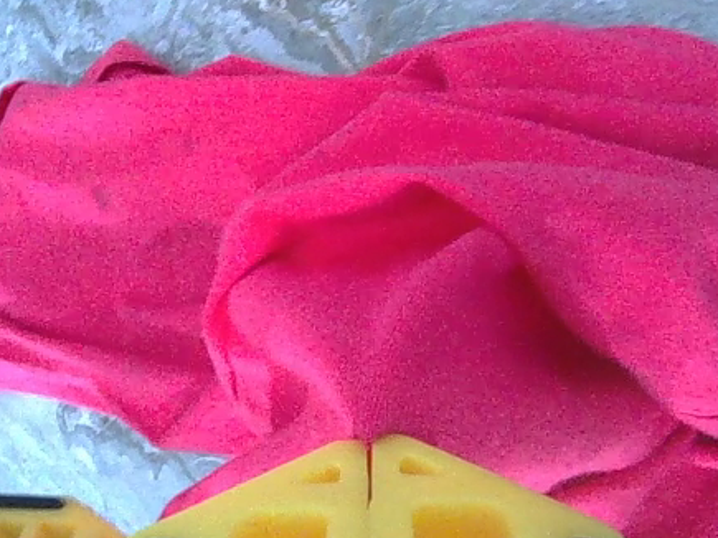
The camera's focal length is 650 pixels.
Which is closer to where the photo was taken from, the spot at (321, 147) or the spot at (571, 520)?
1: the spot at (571, 520) 2: the spot at (321, 147)
Answer: 1
Which is at a greater distance from the camera, the spot at (590, 320) or the spot at (220, 96)?
1: the spot at (590, 320) 2: the spot at (220, 96)
Answer: 2
Range to the spot at (271, 117)?
1: 361 mm 2: 255 mm
Answer: 2
Based on this photo, what's the distance between the spot at (271, 117) and the spot at (590, 320)?
1: 157 mm 2: 91 mm
Answer: 1
